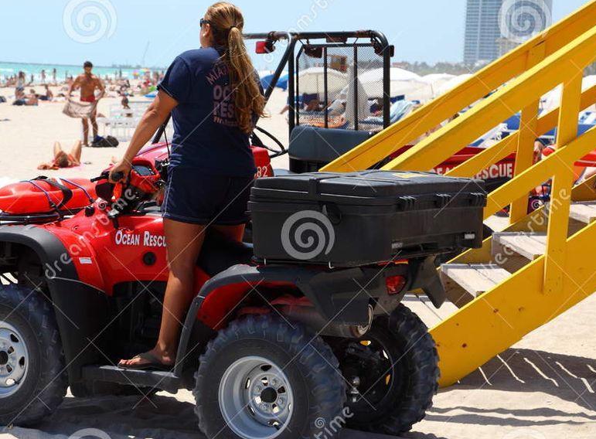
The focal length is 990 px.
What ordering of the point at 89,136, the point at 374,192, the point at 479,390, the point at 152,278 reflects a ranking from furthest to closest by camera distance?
the point at 89,136
the point at 479,390
the point at 152,278
the point at 374,192

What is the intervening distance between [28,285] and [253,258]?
1418 mm

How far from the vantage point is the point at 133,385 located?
498cm

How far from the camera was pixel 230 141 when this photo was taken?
4.73 m

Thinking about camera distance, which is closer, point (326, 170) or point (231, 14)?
point (231, 14)

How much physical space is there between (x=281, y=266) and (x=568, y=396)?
8.59 ft

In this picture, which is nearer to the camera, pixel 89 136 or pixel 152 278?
pixel 152 278

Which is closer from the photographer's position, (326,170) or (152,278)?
(152,278)

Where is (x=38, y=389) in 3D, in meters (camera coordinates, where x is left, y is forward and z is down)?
(1.32, 4.98, 0.87)

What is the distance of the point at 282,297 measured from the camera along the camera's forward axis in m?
4.56

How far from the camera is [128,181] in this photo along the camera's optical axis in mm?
4935

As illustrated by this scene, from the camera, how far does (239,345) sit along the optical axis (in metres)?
4.40

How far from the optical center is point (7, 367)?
5.16m

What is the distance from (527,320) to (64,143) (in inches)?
813

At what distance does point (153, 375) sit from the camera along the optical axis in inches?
188

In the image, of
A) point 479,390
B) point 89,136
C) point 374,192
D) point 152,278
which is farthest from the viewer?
point 89,136

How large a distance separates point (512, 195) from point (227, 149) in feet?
5.87

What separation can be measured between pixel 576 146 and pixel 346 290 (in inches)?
70.1

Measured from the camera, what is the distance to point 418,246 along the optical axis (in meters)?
4.47

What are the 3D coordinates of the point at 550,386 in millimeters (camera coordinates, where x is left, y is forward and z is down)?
(-1595, 6391, 1058)

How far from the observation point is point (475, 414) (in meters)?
5.80

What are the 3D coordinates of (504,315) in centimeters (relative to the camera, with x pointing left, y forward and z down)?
(-113, 554, 53)

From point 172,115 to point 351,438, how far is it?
188cm
